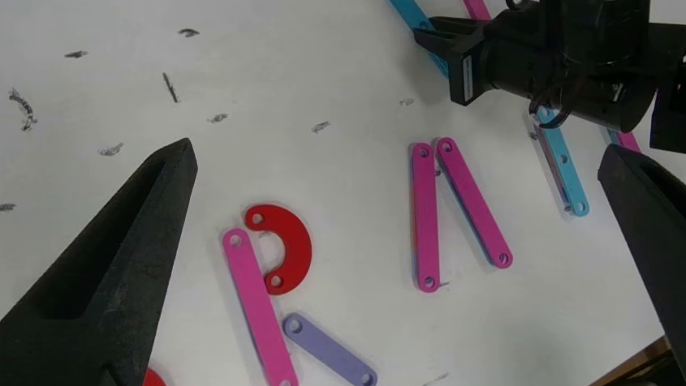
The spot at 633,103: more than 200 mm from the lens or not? Yes.
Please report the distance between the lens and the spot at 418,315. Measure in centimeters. 44.3 cm.
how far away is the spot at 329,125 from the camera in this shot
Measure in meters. 0.451 m.
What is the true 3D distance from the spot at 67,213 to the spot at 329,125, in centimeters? 21.1 cm.
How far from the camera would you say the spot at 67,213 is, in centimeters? 37.1 cm.
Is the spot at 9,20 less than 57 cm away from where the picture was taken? Yes.
